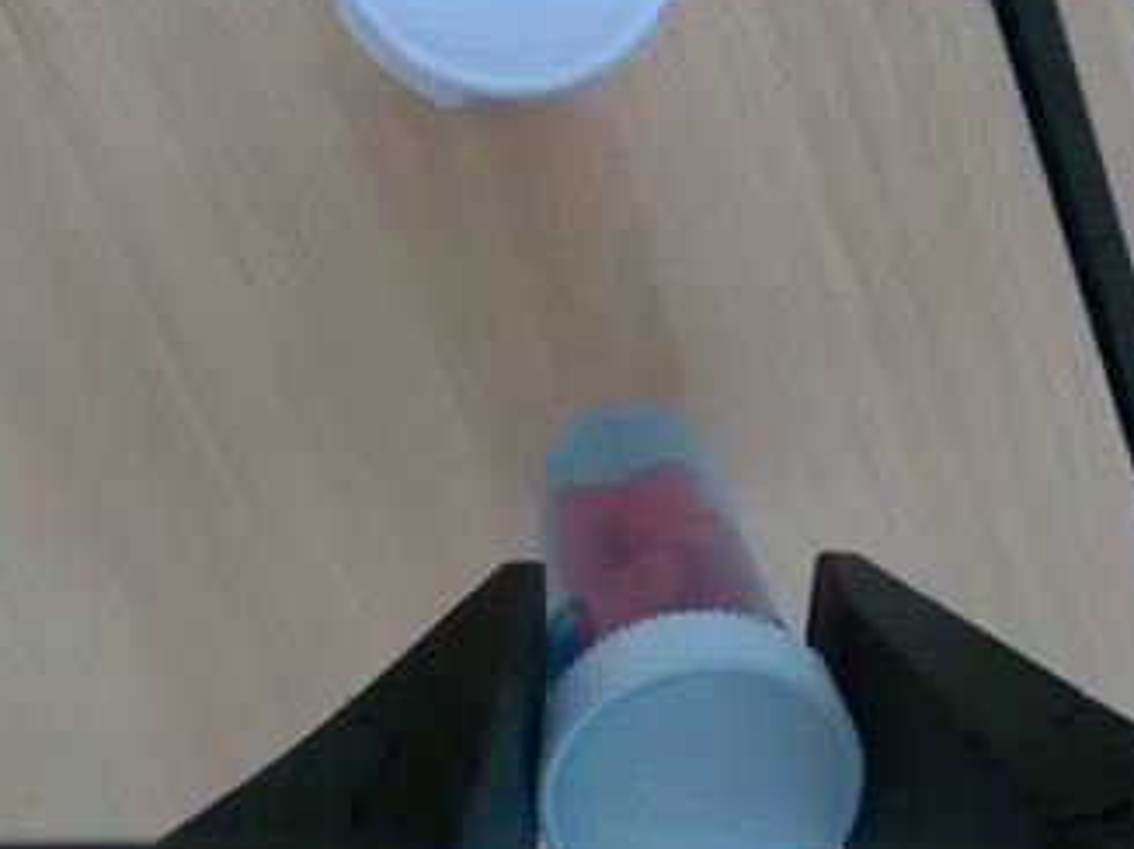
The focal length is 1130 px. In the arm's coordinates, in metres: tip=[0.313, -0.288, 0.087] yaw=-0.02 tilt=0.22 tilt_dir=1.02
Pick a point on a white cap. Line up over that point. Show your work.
White cap: at (704, 753)
Spot straight below the gripper: (671, 603)
Error right in the picture ≈ -0.003 m
Error up in the picture ≈ -0.003 m
Picture right, in the arm's axes = (cos(yaw), sin(yaw)) = (cos(-0.02), sin(-0.02)) = (1.000, -0.020)
Picture up, in the arm's axes = (-sin(yaw), cos(yaw)) = (0.020, 1.000)
Move = error right × picture right + error up × picture up = -0.003 × (1.000, -0.020) + (-0.003) × (0.020, 1.000) = (-0.003, -0.003) m
Goal = tip + move = (0.313, -0.288) + (-0.003, -0.003) = (0.310, -0.291) m
Length of the move = √((-0.003)² + (-0.003)²) = 0.004 m
Already lined up (within 0.02 m)? 0.004 < 0.02, so yes
